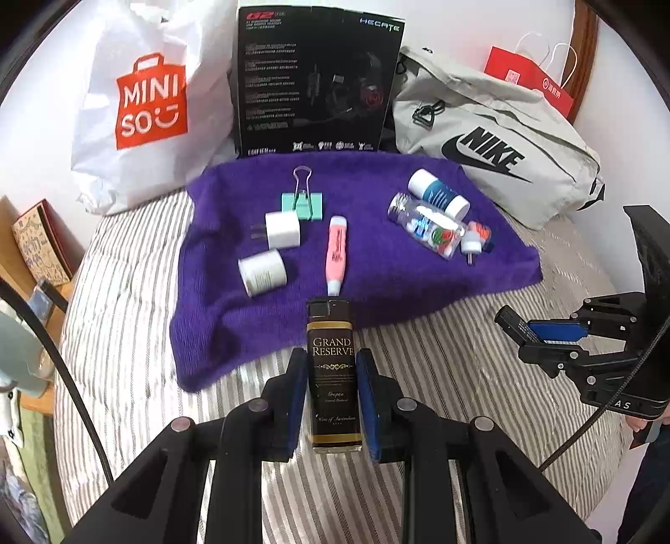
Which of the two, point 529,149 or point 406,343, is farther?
point 529,149

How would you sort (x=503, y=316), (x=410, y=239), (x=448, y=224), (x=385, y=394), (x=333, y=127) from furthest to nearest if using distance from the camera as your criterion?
(x=333, y=127), (x=410, y=239), (x=448, y=224), (x=503, y=316), (x=385, y=394)

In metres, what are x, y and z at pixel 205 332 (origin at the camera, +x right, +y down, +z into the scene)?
(-0.072, 0.024, 0.135)

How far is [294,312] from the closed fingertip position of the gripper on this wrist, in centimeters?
4.1

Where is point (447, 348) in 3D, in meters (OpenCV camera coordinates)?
(0.094, 0.047, 0.190)

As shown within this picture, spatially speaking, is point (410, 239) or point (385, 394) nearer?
point (385, 394)

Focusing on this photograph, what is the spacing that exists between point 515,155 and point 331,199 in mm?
272

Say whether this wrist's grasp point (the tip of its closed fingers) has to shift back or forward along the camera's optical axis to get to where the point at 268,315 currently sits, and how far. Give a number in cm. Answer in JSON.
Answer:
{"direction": "forward", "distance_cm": 2.5}

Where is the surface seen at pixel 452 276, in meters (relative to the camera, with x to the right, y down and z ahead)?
(0.095, -0.011, 0.185)

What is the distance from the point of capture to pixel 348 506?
0.392 ft

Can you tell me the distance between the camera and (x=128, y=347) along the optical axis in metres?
0.161

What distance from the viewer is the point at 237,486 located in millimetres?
46

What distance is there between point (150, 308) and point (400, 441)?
21.6 cm

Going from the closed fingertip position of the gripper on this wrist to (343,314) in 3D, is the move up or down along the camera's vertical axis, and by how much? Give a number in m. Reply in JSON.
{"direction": "up", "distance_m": 0.023}

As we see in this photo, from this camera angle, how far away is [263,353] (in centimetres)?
17.4

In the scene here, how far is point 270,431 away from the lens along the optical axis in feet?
0.232

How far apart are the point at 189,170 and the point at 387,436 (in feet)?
1.060

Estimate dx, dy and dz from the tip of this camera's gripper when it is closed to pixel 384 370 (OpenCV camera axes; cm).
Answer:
(3.8, 2.3, 4.6)

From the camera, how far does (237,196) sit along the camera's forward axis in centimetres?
25.0

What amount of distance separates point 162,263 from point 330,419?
214mm

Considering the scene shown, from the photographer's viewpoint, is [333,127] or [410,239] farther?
[333,127]

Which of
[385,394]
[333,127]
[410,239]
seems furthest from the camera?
[333,127]

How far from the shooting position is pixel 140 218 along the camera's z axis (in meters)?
0.243

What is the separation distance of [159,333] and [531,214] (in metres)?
0.486

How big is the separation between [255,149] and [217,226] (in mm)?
179

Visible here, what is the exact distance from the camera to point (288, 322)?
162 millimetres

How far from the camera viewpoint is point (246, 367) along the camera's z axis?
169 mm
